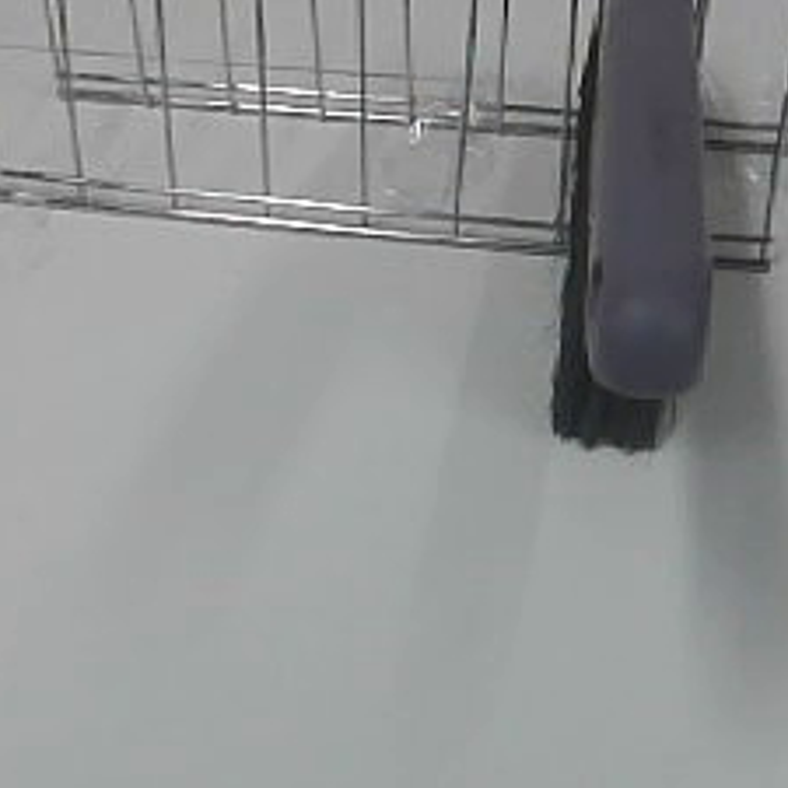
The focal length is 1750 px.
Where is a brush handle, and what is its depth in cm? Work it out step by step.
Position in the image: (646, 236)
Endpoints: (593, 152), (702, 152)
Span in pixels = 702 − 593 = 109 px
Real span ≈ 2.7 cm
Depth = focal length × real span / span in pixels = 1750 × 2.7 / 109 = 43.3 cm
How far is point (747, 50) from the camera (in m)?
0.74
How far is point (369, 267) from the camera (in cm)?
63.5
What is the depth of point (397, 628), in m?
0.51
